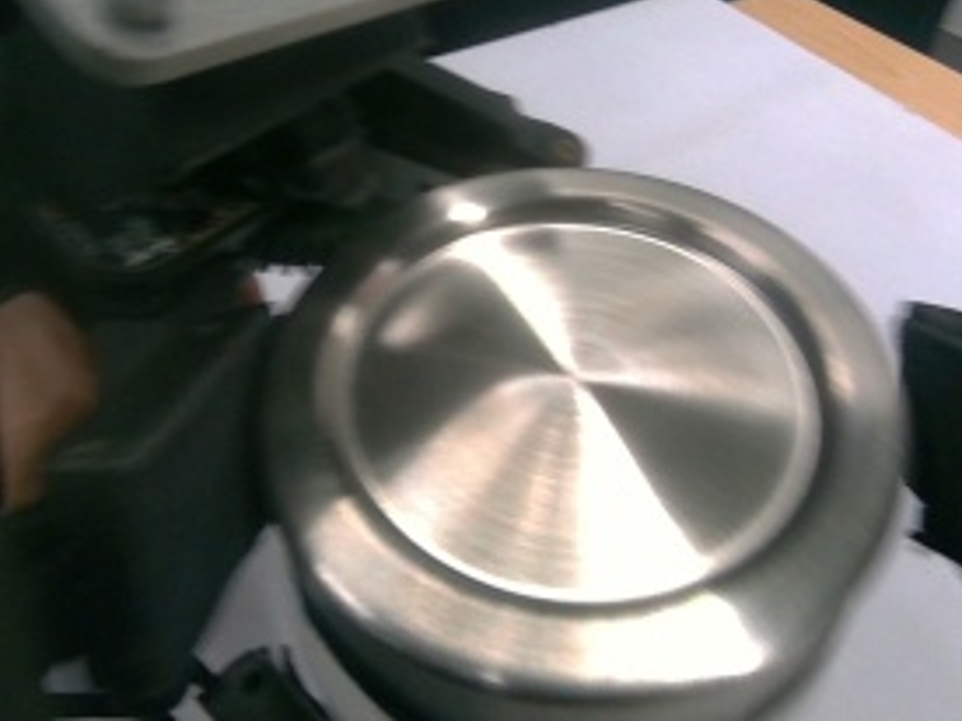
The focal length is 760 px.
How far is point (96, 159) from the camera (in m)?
0.086
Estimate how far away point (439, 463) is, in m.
0.086
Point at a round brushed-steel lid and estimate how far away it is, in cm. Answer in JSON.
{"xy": [582, 414], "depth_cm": 8.9}
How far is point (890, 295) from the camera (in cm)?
34.2
